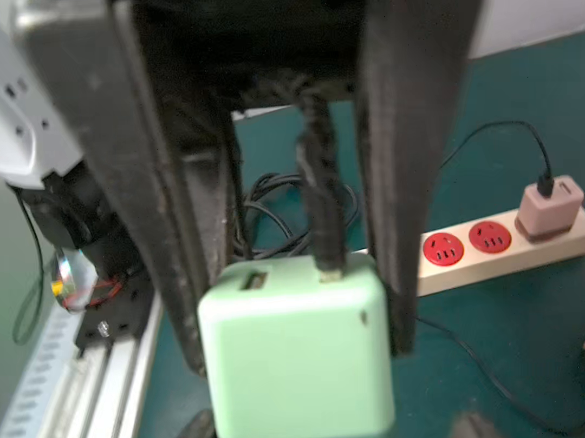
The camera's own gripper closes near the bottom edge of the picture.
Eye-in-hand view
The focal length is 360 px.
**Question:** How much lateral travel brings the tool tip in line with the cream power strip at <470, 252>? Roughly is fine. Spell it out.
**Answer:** Right by thirteen centimetres

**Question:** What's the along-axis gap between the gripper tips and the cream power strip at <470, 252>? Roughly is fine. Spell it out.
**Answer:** Twenty-four centimetres

